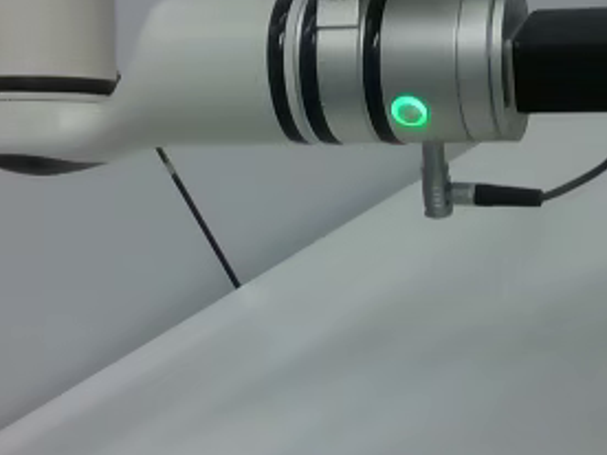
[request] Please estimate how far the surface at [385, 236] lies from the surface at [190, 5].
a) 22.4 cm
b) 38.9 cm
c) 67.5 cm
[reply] b)
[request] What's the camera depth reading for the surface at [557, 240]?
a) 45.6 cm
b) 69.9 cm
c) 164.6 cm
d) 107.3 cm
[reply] b)
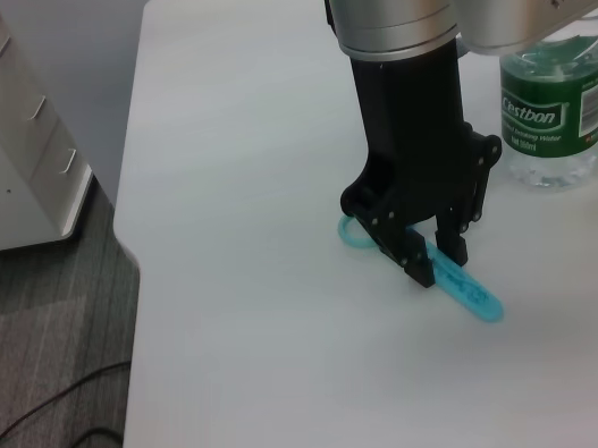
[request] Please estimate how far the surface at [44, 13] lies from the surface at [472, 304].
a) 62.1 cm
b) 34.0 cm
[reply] a)
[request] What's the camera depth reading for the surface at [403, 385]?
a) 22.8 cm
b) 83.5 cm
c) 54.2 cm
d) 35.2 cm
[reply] d)
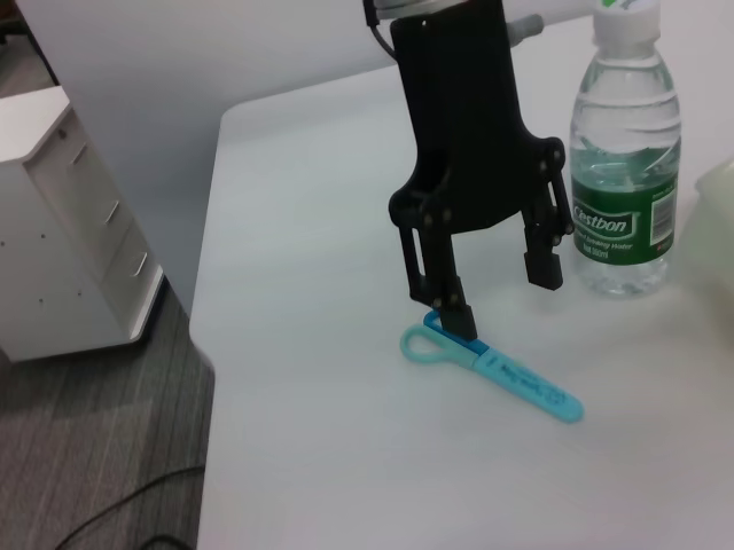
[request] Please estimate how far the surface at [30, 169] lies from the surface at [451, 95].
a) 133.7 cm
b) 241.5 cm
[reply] a)
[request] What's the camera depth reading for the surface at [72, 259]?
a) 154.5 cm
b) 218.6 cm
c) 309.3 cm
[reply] a)
